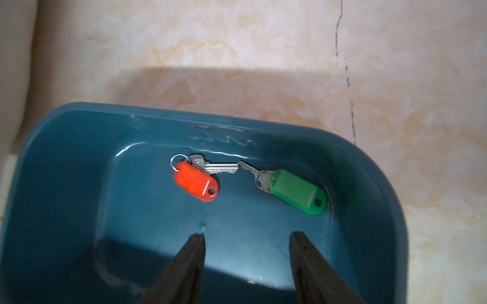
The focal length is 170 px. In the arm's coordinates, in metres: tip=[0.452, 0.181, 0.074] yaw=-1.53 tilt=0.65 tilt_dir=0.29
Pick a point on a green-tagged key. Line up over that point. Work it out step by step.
Green-tagged key: pixel (303, 194)
Spot straight below the gripper: (257, 221)
Error right in the picture: about 0.039 m
Error up in the picture: about 0.023 m
Picture right, in the arm's axes = (cos(yaw), sin(yaw)) = (cos(-1.53), sin(-1.53)) = (0.041, -0.999)
Picture up, in the arm's axes = (-sin(yaw), cos(yaw)) = (0.999, 0.041)
Move = error right * picture right + error up * picture up = 0.039 * (0.041, -0.999) + 0.023 * (0.999, 0.041) = (0.025, -0.038) m
New position = tip + move = (0.452, 0.181) + (0.025, -0.038) = (0.477, 0.143) m
Length of the move = sqrt(0.025^2 + (-0.038)^2) = 0.045 m
Lined up to begin with (within 0.02 m)? 0.045 >= 0.02, so no
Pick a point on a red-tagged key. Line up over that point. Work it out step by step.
Red-tagged key: pixel (198, 183)
Spot straight below the gripper: (257, 221)
Error right in the picture: about -0.054 m
Error up in the picture: about 0.031 m
Picture right, in the arm's axes = (cos(yaw), sin(yaw)) = (cos(-1.53), sin(-1.53)) = (0.041, -0.999)
Picture up, in the arm's axes = (-sin(yaw), cos(yaw)) = (0.999, 0.041)
Move = error right * picture right + error up * picture up = -0.054 * (0.041, -0.999) + 0.031 * (0.999, 0.041) = (0.029, 0.055) m
New position = tip + move = (0.452, 0.181) + (0.029, 0.055) = (0.481, 0.236) m
Length of the move = sqrt(0.029^2 + 0.055^2) = 0.062 m
Lined up to begin with (within 0.02 m)? 0.062 >= 0.02, so no
